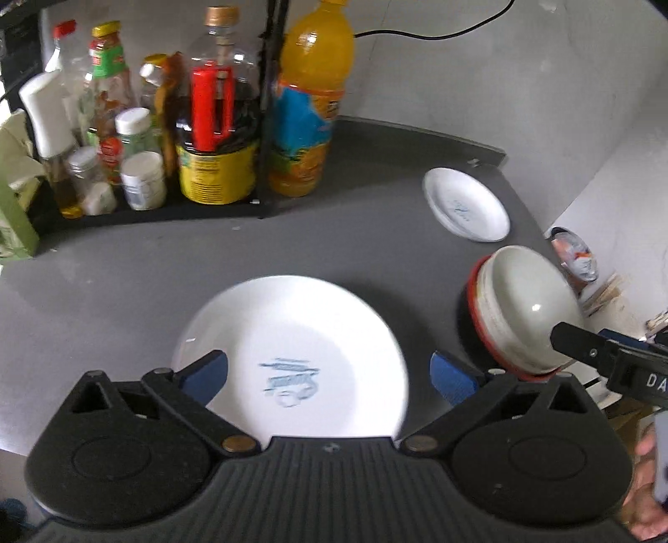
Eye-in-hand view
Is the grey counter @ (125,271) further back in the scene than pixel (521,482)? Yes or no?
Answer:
yes
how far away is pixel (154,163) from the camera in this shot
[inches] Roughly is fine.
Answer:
13 inches
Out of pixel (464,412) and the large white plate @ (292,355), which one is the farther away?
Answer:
the large white plate @ (292,355)
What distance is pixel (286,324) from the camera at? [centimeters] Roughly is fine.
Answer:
32 centimeters
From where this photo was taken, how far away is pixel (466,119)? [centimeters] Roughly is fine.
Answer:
58 centimeters
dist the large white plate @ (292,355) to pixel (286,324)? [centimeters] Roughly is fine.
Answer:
3 centimeters
